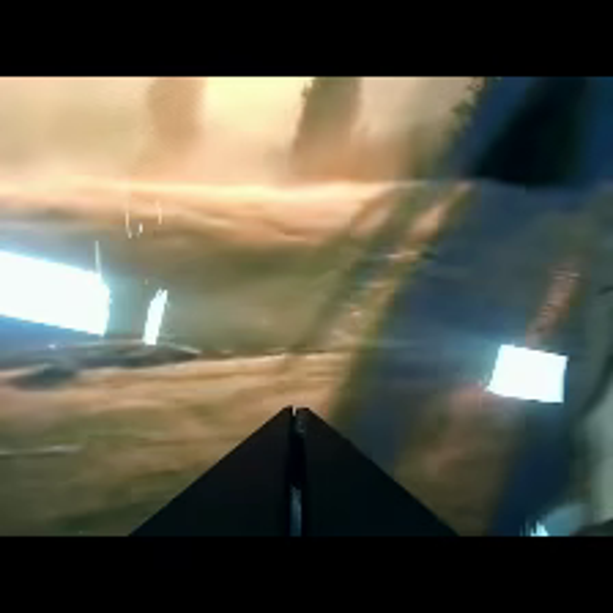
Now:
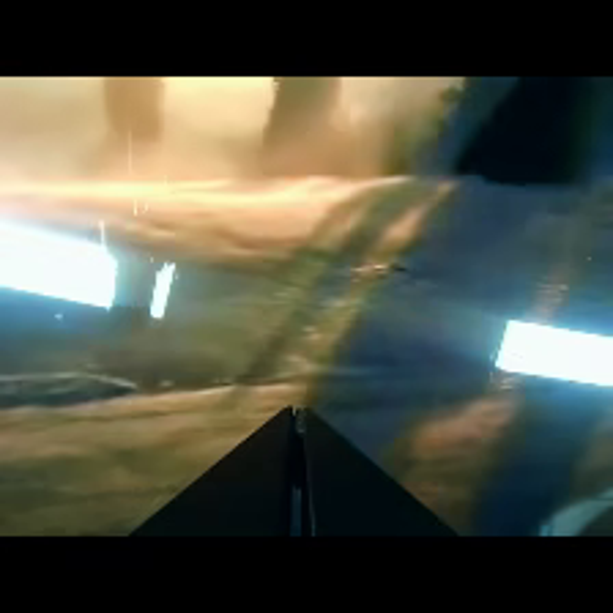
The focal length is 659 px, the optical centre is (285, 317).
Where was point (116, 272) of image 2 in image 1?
[110, 299]
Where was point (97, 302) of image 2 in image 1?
[90, 329]
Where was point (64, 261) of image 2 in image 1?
[58, 291]
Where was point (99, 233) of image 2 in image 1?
[94, 264]
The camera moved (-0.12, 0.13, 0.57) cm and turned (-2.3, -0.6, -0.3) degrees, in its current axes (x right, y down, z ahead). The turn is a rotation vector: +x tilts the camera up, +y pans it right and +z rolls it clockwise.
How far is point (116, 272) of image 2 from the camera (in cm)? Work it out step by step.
In image 1: (110, 299)
Lens distortion: small
With the camera's turn undone = (110, 299) rotated by (2.3, 0.6, 0.3) degrees = (117, 272)
Shift in x = 117 − 116 = 1 px, too small to triangulate
Estimated depth ≈ 36.2 cm
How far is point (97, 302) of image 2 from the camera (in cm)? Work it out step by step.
In image 1: (90, 329)
Lens distortion: small
With the camera's turn undone = (90, 329) rotated by (2.3, 0.6, 0.3) degrees = (97, 302)
Shift in x = 97 − 97 = 0 px, too small to triangulate
Estimated depth ≈ 36.2 cm
